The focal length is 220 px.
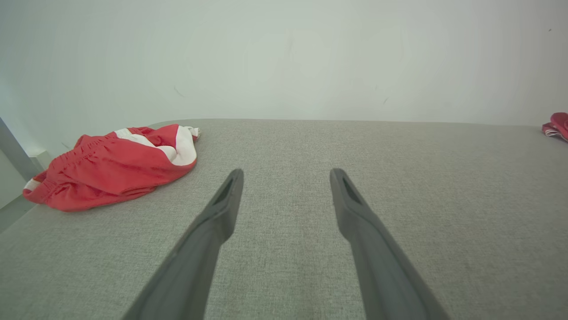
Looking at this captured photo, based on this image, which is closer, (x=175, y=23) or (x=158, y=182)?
(x=158, y=182)

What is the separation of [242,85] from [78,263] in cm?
52.0

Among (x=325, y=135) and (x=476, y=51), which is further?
(x=476, y=51)

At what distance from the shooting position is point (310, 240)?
205 millimetres

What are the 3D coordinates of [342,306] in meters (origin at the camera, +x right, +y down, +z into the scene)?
(0.046, 0.105, 0.164)

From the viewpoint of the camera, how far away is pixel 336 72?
56.1 cm

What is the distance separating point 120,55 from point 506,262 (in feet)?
2.79

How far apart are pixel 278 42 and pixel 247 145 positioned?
33.9 cm

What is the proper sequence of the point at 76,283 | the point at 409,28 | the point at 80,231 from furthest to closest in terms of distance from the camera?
1. the point at 409,28
2. the point at 80,231
3. the point at 76,283

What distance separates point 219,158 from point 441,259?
0.29 meters

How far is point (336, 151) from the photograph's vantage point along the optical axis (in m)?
0.32

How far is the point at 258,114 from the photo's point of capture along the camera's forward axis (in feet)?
2.07

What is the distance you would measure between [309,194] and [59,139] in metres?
0.94

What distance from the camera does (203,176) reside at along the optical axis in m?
0.29

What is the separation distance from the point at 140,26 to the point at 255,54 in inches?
11.89

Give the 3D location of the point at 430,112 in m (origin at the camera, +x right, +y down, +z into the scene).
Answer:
(0.419, -0.167, 0.600)

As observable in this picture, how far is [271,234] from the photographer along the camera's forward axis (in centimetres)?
21.1

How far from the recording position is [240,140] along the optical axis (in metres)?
0.37

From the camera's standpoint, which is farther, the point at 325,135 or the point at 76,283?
the point at 325,135

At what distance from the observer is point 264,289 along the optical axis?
17.5 cm

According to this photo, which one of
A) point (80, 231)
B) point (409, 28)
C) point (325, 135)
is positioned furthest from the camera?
point (409, 28)

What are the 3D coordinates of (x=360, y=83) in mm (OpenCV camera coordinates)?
(209, -236, 572)

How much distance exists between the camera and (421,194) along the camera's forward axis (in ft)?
0.80
